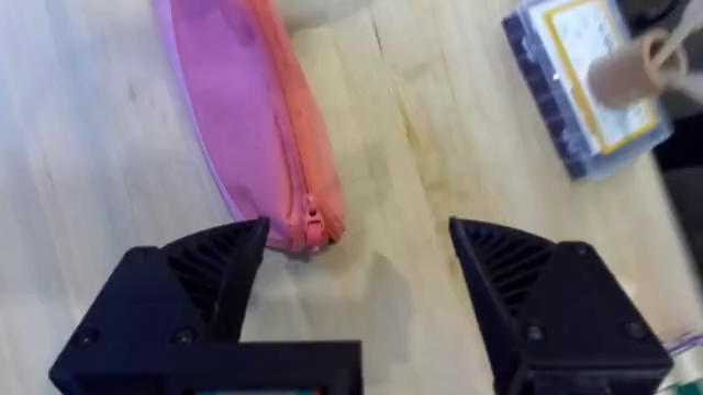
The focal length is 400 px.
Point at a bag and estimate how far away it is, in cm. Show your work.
Pixel: (230, 110)
Edges: (202, 139), (314, 101)
Span in pixels = sqrt((314 - 202)^2 + (139 - 101)^2) = 118 px
Real span: about 8.0 cm
Distance from the camera = focal length * real span / span in pixels = 400 * 8.0 / 118 = 27.1 cm
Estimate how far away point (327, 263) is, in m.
0.329
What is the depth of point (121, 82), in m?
0.292
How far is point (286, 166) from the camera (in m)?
0.250
